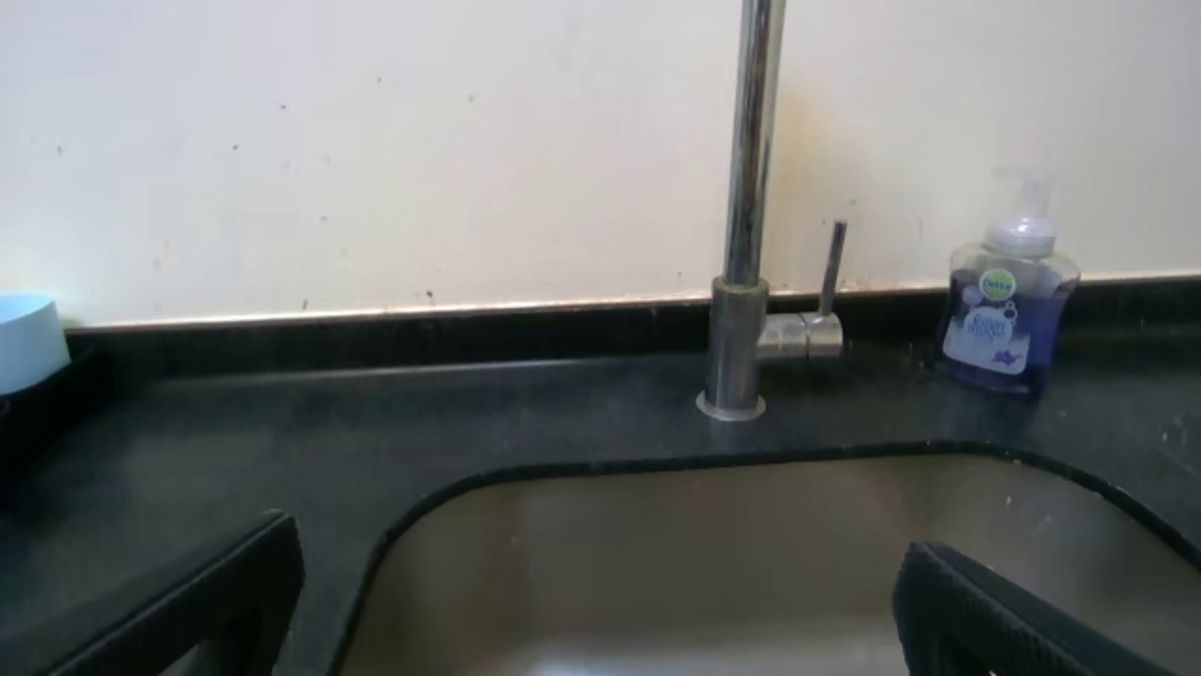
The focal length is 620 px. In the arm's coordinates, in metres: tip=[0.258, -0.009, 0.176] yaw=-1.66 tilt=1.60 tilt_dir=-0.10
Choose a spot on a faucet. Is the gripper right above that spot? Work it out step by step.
Faucet: pixel (755, 188)
Going straight down, the gripper lands: below the picture
Error right in the picture ≈ 0.098 m
Error up in the picture ≈ 0.339 m
Picture right, in the arm's axes = (cos(yaw), sin(yaw)) = (cos(-1.66), sin(-1.66)) = (-0.089, -0.996)
Picture up, in the arm's axes = (-sin(yaw), cos(yaw)) = (0.996, -0.089)
Move = error right × picture right + error up × picture up = 0.098 × (-0.089, -0.996) + 0.339 × (0.996, -0.089) = (0.329, -0.128) m
Target = tip + move = (0.258, -0.009) + (0.329, -0.128) = (0.587, -0.137) m
Distance to move = √(0.329² + (-0.128)²) = 0.353 m
Lined up (within 0.02 m)? 0.353 ≥ 0.02, so no
